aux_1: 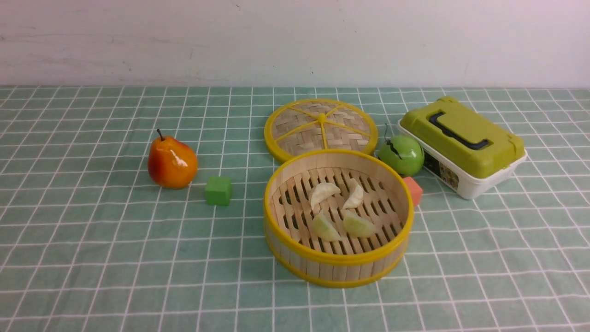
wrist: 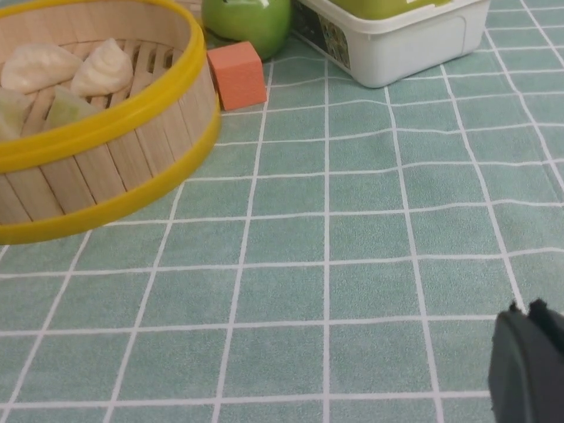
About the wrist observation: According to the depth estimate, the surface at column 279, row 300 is 277 mm from the camera.
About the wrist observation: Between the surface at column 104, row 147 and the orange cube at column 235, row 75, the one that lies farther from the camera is the orange cube at column 235, row 75.
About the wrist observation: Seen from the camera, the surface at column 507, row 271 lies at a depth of 271 mm.
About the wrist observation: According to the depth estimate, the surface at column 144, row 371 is 256 mm from the camera.
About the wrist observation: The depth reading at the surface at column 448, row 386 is 229 mm.
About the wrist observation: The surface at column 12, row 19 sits 440 mm from the camera.
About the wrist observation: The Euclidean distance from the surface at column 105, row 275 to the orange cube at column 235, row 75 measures 181 mm.
